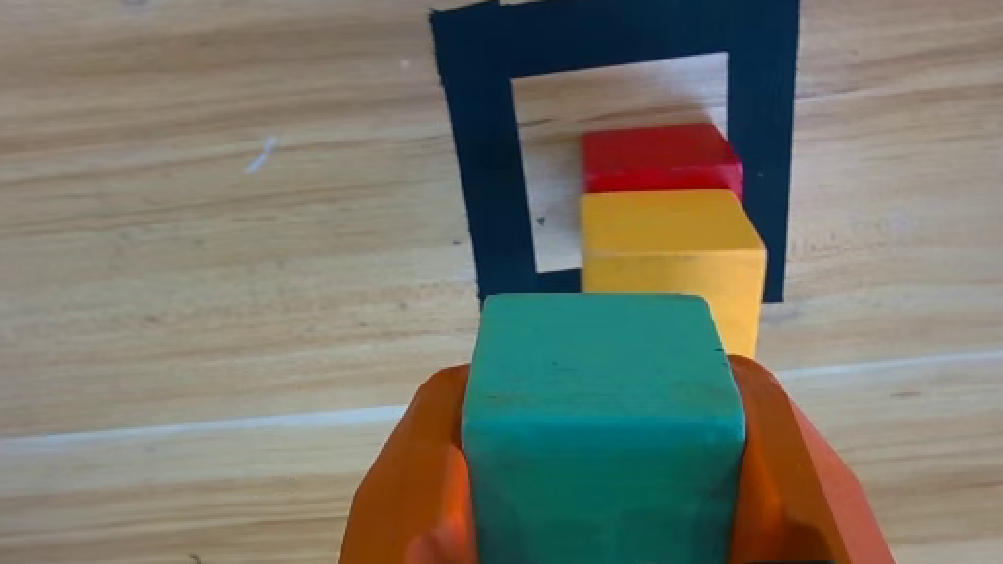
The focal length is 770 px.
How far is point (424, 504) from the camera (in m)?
0.10
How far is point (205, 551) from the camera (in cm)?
31.8
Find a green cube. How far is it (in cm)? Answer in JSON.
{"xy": [600, 430], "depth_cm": 11.0}
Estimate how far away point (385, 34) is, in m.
0.22
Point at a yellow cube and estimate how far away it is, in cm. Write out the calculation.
Location: (674, 264)
Edges: (584, 273), (763, 273)
Size in pixels = 763 − 584 = 179 px
Real size ≈ 3.9 cm
Distance from the camera = focal length × real size / size in pixels = 770 × 3.9 / 179 = 16.8 cm
